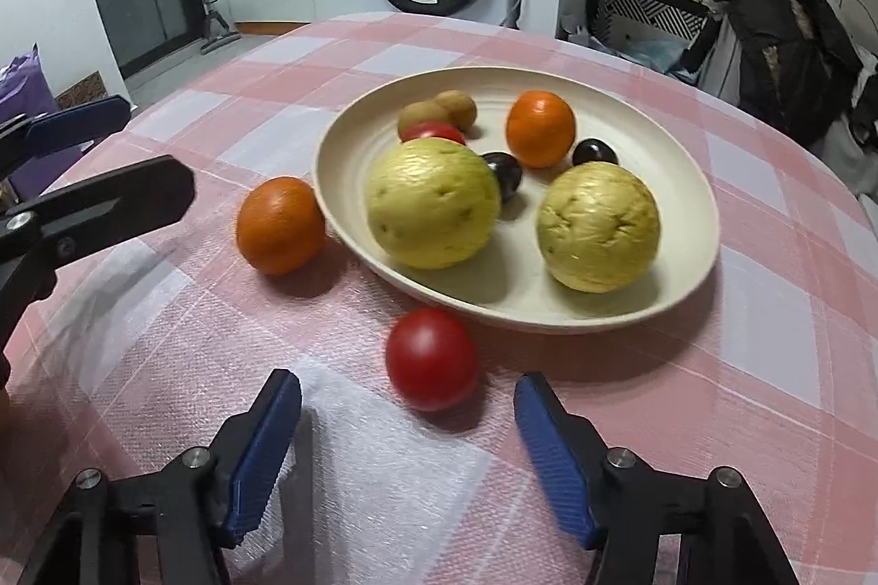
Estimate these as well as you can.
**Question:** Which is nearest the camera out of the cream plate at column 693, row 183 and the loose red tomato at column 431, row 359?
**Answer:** loose red tomato

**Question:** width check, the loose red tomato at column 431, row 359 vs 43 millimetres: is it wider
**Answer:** No.

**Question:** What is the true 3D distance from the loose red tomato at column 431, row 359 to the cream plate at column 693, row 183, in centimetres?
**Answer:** 16.5

